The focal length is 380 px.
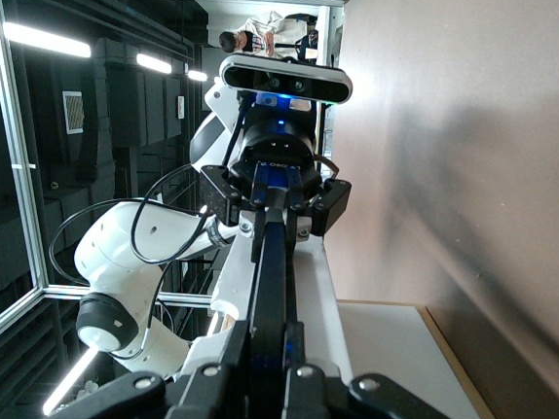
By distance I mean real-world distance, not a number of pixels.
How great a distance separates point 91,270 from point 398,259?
473 mm

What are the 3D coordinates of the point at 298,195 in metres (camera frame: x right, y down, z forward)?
(0.013, -0.009, 0.251)

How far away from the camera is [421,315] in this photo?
0.387m

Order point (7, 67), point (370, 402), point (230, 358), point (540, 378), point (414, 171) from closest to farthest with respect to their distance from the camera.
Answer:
1. point (370, 402)
2. point (230, 358)
3. point (540, 378)
4. point (414, 171)
5. point (7, 67)

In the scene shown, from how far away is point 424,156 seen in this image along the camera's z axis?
43.3 centimetres

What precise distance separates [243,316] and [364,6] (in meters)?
0.884

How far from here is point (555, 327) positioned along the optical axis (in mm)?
207

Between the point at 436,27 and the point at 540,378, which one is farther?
the point at 436,27

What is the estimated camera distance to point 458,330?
325 mm

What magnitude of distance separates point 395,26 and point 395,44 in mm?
32

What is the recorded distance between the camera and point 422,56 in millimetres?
455

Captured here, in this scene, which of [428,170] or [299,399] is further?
[428,170]

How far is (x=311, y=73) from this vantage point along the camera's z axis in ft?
0.937

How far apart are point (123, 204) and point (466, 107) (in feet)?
1.613

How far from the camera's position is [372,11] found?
0.776 meters

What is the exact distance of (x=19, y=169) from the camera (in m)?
1.411

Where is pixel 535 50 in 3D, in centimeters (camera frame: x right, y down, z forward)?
(16.8, -10.5, 23.8)

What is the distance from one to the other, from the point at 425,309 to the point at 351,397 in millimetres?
325

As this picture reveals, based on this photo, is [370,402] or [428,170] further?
[428,170]

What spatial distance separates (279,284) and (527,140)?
19.7 centimetres

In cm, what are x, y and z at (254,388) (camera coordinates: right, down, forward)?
(-0.9, 6.3, 13.3)

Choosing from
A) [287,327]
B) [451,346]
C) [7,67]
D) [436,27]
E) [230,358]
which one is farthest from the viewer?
[7,67]

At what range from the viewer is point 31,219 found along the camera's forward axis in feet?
4.853
